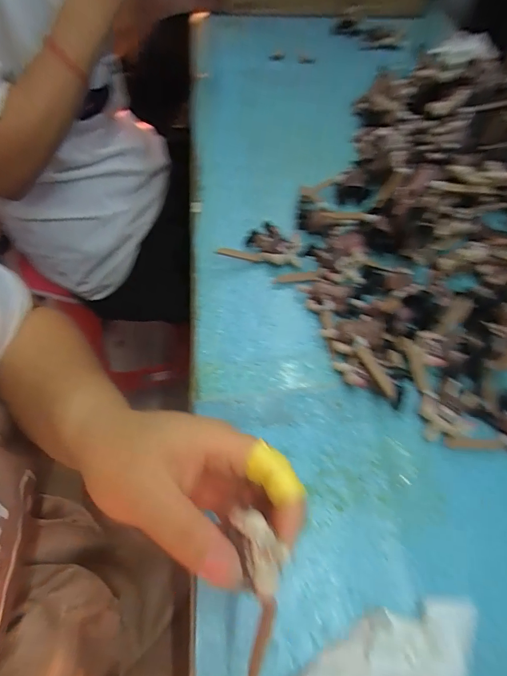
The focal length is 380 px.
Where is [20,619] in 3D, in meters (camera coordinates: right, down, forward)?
(-0.170, 0.207, 0.255)

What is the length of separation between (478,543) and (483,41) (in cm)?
61.8

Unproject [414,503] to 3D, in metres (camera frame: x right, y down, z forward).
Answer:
(0.111, 0.116, 0.251)

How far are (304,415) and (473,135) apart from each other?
353mm

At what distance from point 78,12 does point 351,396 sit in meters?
0.456

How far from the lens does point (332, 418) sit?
0.943 ft

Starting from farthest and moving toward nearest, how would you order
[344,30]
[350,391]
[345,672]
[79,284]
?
[344,30] → [79,284] → [350,391] → [345,672]

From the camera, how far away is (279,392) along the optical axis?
301 mm

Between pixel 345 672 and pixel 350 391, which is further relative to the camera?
pixel 350 391

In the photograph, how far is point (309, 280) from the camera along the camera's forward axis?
359mm

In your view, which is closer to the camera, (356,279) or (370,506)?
(370,506)

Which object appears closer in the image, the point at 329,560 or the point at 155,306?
the point at 329,560

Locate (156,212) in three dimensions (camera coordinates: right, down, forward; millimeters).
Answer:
(-153, -190, 622)

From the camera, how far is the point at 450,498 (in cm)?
25.5

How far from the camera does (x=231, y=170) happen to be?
2.166 feet

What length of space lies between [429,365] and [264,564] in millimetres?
217

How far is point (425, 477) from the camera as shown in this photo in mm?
262

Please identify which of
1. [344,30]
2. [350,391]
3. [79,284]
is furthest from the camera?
[344,30]

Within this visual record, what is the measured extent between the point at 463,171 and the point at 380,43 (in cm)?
40.1

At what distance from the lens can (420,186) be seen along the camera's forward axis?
14.86 inches

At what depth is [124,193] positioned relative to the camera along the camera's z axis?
56.6cm

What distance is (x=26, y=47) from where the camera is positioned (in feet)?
1.306

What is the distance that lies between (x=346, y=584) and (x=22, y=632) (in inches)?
9.38
